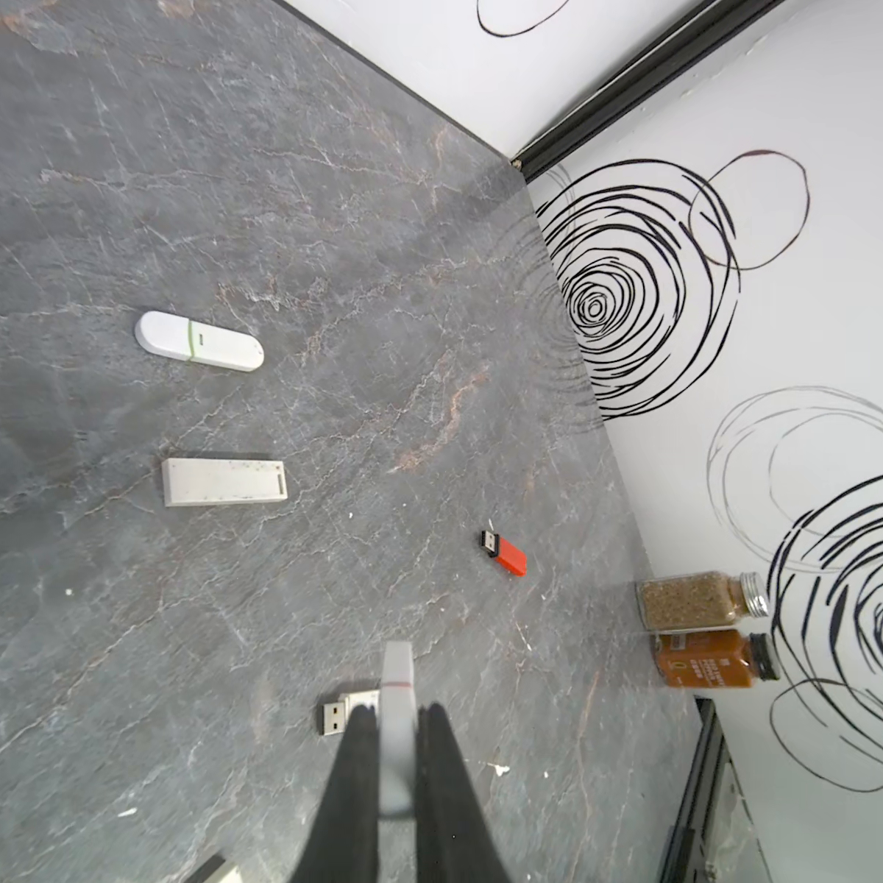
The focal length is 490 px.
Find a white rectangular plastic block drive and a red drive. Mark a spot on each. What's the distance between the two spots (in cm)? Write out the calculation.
White rectangular plastic block drive: at (200, 483), depth ≈ 20.7 cm
Red drive: at (499, 550), depth ≈ 36.2 cm
Difference across the image ≈ 16.8 cm
Depth difference = 36.2 − 20.7 = 15.5 cm
Straight-line distance = √(difference across the image² + depth difference²) = √(16.8² + 15.5²) = 22.9 cm
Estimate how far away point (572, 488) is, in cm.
50.7
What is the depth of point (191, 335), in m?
0.223
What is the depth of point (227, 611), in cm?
20.9
